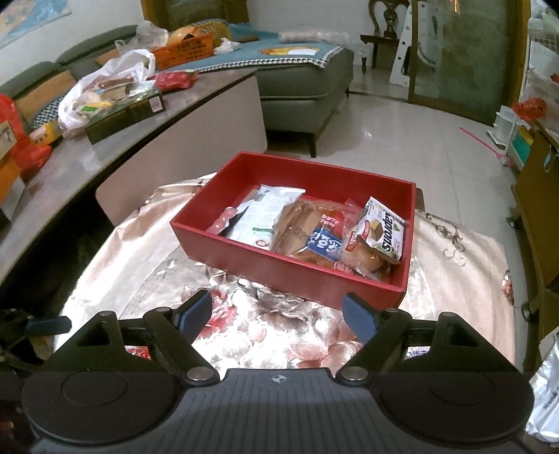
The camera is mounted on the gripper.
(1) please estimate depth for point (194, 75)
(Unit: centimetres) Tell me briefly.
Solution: Close to 65.0 cm.
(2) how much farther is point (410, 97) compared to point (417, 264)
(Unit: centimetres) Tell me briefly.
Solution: It's 110.3 cm deeper.
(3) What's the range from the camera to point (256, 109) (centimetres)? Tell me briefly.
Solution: Roughly 74.6 cm.
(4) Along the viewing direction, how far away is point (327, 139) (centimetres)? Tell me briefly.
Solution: Maybe 111.1 cm.
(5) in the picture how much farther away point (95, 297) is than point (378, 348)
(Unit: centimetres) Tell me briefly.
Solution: Roughly 25.8 cm farther from the camera.
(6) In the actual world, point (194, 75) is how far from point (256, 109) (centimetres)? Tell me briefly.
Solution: Looks like 22.7 cm.
